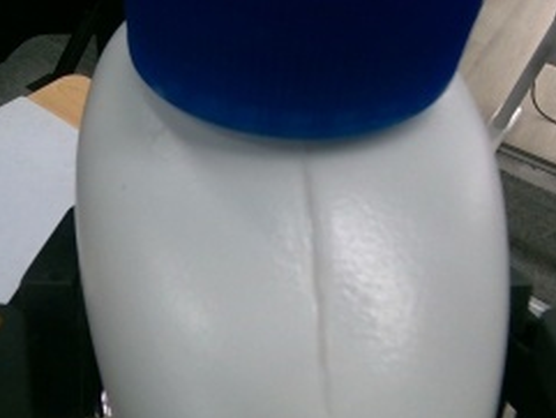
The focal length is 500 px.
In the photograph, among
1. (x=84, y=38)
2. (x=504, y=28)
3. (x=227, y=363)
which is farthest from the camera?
(x=504, y=28)

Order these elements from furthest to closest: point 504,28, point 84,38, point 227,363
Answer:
point 504,28 > point 84,38 > point 227,363

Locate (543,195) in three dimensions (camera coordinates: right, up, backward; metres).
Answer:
(0.723, 0.040, -1.502)

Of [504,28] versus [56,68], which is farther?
[504,28]

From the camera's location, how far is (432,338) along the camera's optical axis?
0.219 feet

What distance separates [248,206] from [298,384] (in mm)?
23

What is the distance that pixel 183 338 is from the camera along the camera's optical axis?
61mm

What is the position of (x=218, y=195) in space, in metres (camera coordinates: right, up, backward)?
(-0.008, 0.002, -0.069)

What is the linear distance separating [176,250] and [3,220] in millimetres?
399

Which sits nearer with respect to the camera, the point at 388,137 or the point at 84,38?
the point at 388,137

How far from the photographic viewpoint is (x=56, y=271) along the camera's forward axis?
0.246ft

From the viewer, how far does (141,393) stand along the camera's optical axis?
0.062m

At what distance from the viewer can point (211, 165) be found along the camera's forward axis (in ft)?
0.231

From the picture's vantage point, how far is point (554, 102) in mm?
1825

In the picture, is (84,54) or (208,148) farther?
(84,54)

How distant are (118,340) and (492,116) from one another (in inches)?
69.47

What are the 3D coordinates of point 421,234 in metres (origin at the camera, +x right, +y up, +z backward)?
(0.019, -0.003, -0.072)

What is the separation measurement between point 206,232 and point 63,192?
408 millimetres

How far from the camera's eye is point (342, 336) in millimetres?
63

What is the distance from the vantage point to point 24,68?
153.5cm

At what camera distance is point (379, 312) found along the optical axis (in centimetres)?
6.6

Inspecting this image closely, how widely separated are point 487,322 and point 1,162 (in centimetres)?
47.2
